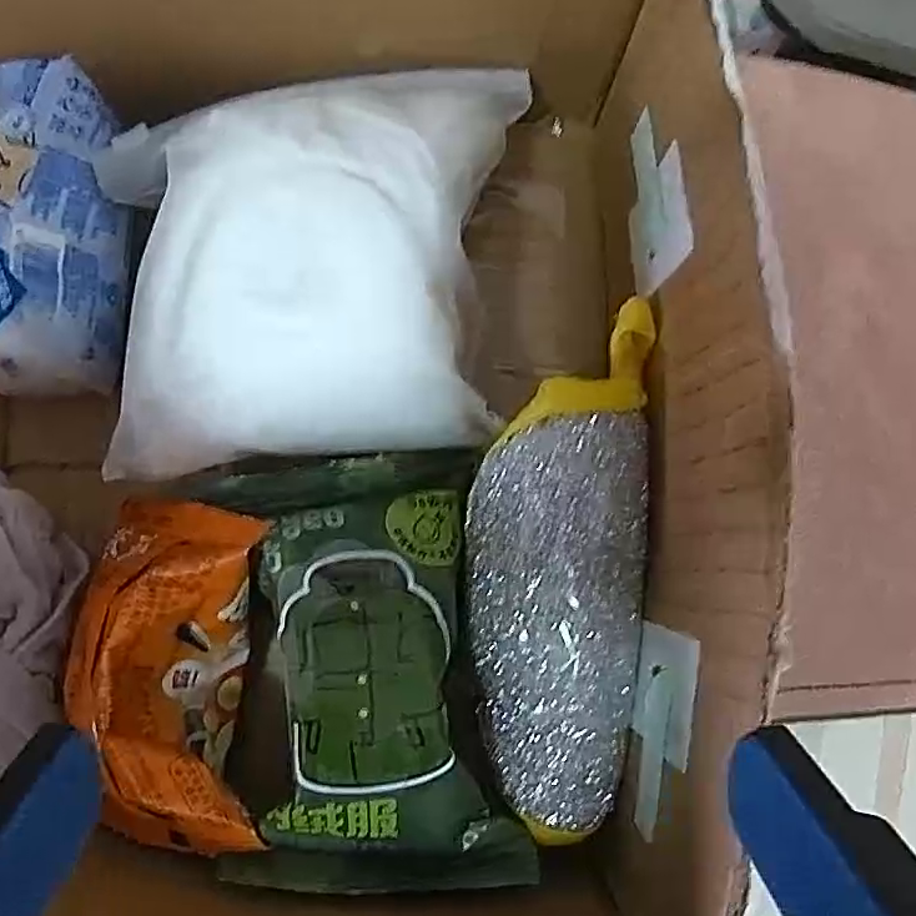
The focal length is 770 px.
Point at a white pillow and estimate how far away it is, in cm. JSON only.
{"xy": [305, 287], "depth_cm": 18.0}
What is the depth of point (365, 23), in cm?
19.0
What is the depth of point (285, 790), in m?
0.188
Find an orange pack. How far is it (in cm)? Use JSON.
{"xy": [166, 677], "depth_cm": 19.6}
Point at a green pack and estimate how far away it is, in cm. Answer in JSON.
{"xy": [372, 663], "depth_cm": 18.6}
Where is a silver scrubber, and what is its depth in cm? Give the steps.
Position in the image: (554, 612)
Endpoints: (466, 565), (645, 573)
Span in the image = √((645 - 466)² + (573 - 565)²) = 179 px
Actual span ≈ 4.7 cm
Distance from the camera = focal length × actual span / span in the image = 770 × 4.7 / 179 = 20.2 cm
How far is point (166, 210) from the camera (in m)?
0.188
